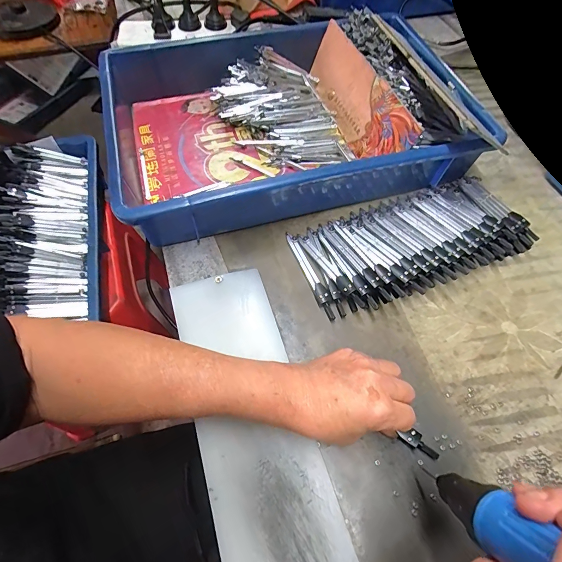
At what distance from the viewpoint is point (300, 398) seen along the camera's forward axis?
9.71 inches

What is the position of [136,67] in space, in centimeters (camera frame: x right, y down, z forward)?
(-18.9, -27.9, 43.5)

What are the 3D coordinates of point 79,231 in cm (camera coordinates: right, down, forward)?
(-30.8, -7.6, 51.1)

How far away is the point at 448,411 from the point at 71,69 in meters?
1.687

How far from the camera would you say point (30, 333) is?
0.226 meters

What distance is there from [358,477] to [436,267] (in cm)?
21.0

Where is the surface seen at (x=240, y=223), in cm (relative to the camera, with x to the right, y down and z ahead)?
(-4.6, -6.4, 37.4)

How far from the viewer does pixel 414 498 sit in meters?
0.267

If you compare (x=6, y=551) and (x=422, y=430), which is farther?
(x=422, y=430)

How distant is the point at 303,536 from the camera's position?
247mm

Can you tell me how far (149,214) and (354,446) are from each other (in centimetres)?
27.4

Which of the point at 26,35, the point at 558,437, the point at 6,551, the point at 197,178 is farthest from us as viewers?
the point at 26,35

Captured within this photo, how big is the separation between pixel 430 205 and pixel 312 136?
0.181m

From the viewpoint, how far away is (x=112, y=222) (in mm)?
611

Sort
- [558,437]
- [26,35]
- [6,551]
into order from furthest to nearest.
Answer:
[26,35], [558,437], [6,551]

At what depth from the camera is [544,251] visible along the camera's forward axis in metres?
0.381

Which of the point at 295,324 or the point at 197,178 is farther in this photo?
the point at 197,178

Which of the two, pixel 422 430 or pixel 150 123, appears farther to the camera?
pixel 150 123

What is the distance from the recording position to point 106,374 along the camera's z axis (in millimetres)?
230

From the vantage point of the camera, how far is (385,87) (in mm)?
380

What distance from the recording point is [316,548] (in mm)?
244

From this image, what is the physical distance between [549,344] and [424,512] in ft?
0.684

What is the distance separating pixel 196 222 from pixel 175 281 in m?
0.068
